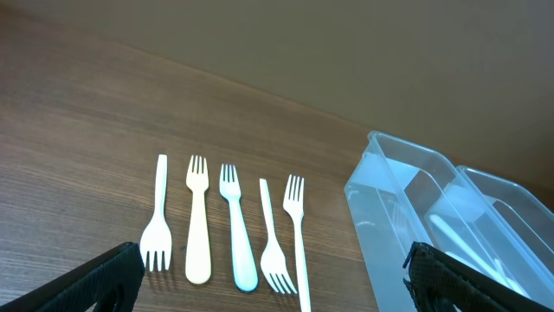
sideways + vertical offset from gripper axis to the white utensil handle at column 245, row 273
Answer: Left by 3.0 cm and down by 13.9 cm.
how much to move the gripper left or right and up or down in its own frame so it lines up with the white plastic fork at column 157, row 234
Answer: Left by 11.1 cm and down by 10.6 cm.
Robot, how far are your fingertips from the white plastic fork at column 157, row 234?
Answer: 20.1 cm.
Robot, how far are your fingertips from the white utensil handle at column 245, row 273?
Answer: 18.3 cm.
